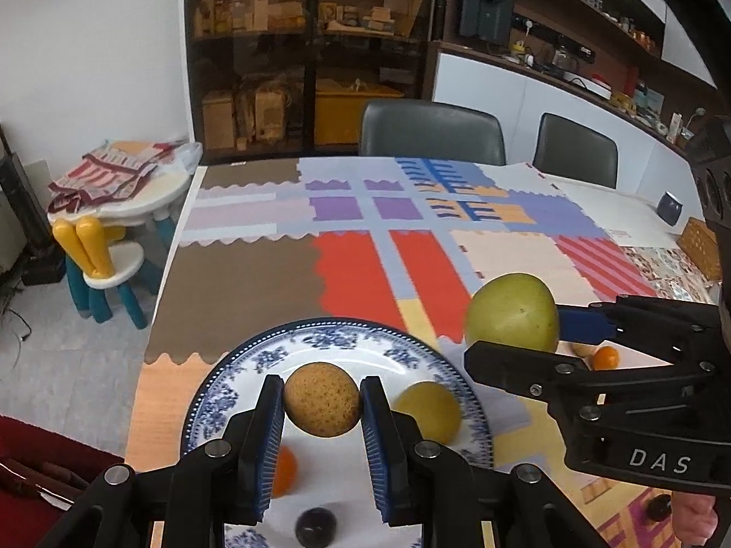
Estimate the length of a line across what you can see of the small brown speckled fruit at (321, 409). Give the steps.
Physical size ≈ 2.6 cm
Edge pixels: (321, 362), (321, 437)
Size in pixels = 437 - 362 = 75 px
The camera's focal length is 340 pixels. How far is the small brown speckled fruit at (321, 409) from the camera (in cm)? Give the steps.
Distance = focal length × physical size / size in pixels = 340 × 2.6 / 75 = 11.8 cm
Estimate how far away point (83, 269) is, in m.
1.001
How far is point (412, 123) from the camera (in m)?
0.628
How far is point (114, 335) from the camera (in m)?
1.169
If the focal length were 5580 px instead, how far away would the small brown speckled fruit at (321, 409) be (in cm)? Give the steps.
Distance = focal length × physical size / size in pixels = 5580 × 2.6 / 75 = 193.4 cm
